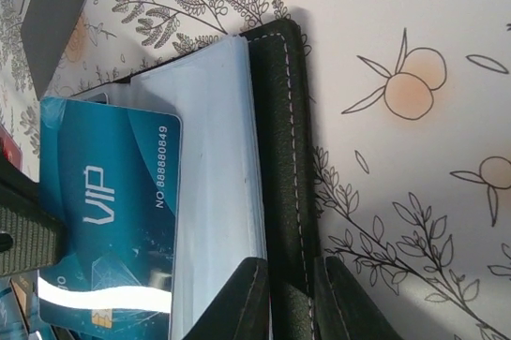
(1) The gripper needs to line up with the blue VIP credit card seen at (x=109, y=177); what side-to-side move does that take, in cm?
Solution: 6.2 cm to the left
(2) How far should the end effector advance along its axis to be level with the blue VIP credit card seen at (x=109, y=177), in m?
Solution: 0.039 m
